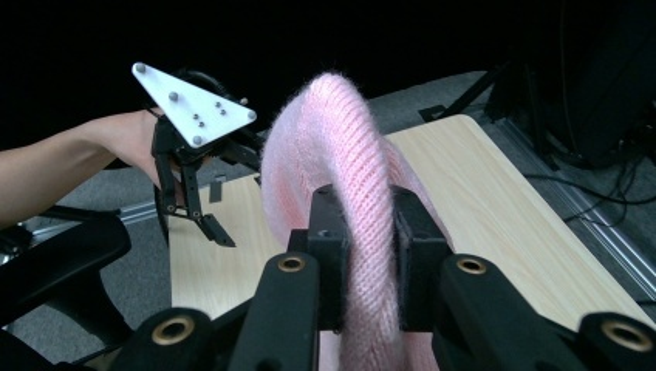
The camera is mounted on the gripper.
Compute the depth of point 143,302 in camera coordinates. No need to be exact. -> Point 143,302 sits about 1133 mm away.
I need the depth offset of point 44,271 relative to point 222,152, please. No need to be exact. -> Close to 143 mm.
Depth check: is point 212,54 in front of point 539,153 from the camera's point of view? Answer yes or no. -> yes
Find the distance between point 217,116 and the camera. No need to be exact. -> 266 mm.
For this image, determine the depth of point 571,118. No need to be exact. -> Its depth is about 1349 mm.
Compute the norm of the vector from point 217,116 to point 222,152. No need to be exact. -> Somewhere around 67 mm.
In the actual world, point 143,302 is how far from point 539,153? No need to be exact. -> Around 1656 mm.
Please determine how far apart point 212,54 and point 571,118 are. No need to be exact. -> Looks like 1391 mm.
